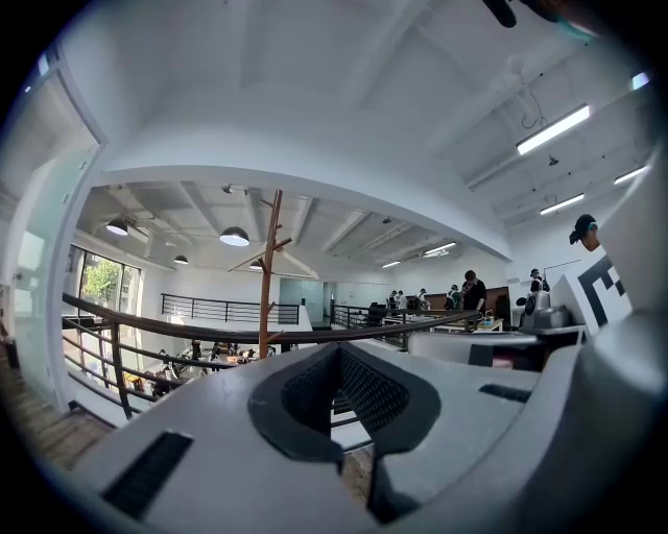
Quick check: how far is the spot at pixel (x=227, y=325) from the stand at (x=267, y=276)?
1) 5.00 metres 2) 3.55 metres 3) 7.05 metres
3

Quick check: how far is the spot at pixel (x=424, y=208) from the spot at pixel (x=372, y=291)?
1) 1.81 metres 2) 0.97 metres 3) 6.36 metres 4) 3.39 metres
3

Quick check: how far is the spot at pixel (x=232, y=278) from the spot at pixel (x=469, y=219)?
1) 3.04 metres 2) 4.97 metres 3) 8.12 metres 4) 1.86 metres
3

